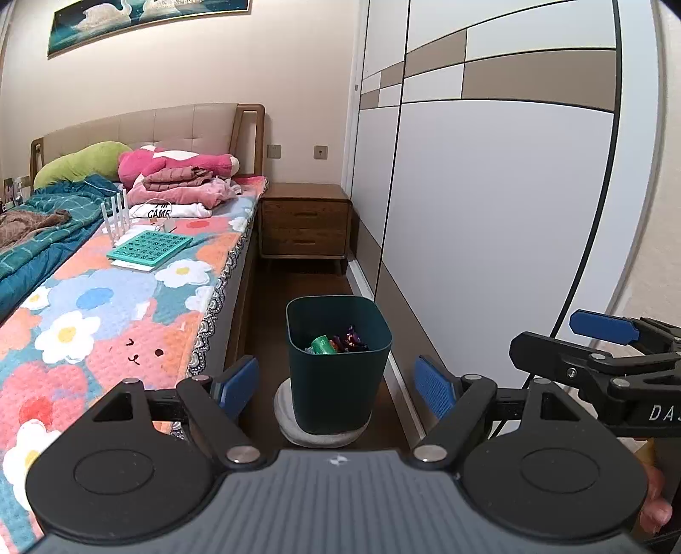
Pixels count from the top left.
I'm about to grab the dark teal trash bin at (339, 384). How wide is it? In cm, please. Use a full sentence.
The real-world width of the dark teal trash bin at (339, 384) is close to 20.2 centimeters.
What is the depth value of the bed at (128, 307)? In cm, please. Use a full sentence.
The bed at (128, 307) lies at roughly 59.5 centimeters from the camera.
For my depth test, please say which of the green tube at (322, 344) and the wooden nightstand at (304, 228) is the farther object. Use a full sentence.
Between the green tube at (322, 344) and the wooden nightstand at (304, 228), the greater distance from the camera belongs to the wooden nightstand.
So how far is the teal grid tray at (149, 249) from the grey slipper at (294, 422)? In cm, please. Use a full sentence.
The real-world distance between the teal grid tray at (149, 249) and the grey slipper at (294, 422) is approximately 63.7 centimeters.
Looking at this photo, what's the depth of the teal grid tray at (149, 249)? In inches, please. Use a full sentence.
The camera sees the teal grid tray at (149, 249) at a depth of 32.3 inches.
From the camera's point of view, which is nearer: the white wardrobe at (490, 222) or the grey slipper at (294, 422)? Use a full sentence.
Of the white wardrobe at (490, 222) and the grey slipper at (294, 422), the lower depth value goes to the white wardrobe.
